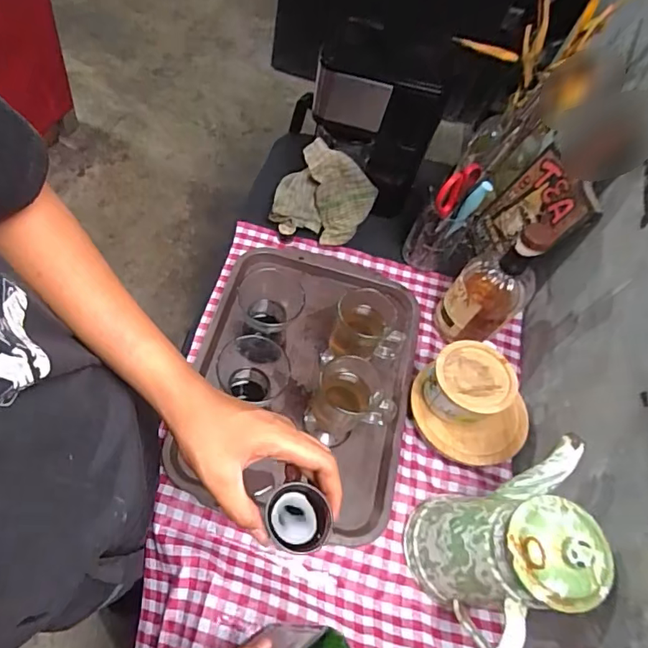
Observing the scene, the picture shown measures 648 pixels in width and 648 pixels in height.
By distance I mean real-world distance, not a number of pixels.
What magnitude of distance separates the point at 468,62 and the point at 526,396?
527 mm

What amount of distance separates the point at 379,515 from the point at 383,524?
12 mm

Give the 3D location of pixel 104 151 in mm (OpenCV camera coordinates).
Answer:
(-888, -694, 1862)

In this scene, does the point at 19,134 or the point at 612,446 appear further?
the point at 612,446

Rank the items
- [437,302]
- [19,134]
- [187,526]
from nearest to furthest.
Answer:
[19,134] < [187,526] < [437,302]

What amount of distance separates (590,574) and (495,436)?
246 millimetres

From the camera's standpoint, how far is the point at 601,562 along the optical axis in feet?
1.61

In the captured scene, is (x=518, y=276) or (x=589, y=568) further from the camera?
(x=518, y=276)

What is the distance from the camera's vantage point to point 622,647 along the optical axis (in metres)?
0.49

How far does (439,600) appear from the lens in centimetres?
64.2

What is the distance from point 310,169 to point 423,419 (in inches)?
17.20

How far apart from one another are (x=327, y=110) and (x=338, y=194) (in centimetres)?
14.0

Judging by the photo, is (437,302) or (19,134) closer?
(19,134)

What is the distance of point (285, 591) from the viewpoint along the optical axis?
1.946ft

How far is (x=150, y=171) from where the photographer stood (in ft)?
6.16

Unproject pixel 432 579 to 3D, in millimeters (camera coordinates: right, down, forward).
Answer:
(118, 297, 609)

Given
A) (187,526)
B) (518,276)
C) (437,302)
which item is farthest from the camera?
(437,302)

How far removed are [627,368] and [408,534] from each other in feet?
1.02

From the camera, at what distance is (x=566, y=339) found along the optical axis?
74.4 centimetres

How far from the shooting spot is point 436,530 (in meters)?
0.60

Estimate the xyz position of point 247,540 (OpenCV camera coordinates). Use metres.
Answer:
(-0.103, 0.275, 0.621)

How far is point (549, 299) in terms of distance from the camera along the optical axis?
33.40 inches

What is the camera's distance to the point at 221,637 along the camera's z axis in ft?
1.73
